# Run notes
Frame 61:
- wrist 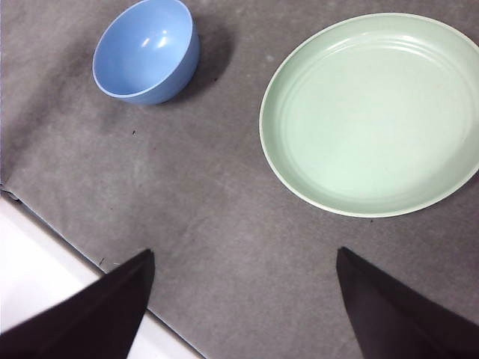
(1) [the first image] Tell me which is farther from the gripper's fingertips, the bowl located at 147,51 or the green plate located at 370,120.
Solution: the bowl
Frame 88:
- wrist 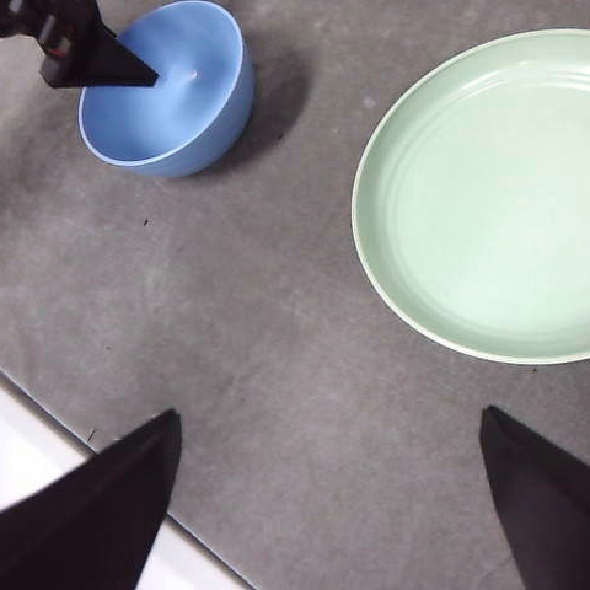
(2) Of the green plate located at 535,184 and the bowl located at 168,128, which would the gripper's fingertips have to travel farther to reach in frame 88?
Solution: the bowl
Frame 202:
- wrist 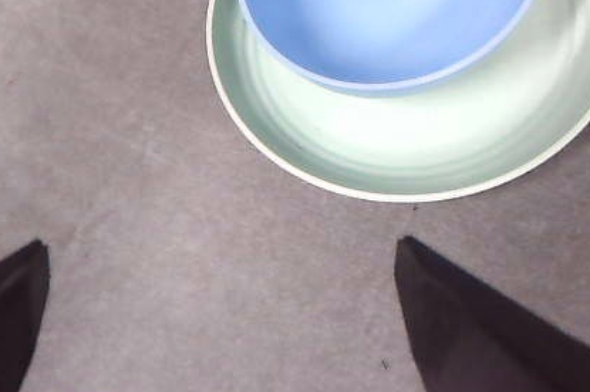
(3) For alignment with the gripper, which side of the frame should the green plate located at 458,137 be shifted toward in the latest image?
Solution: left
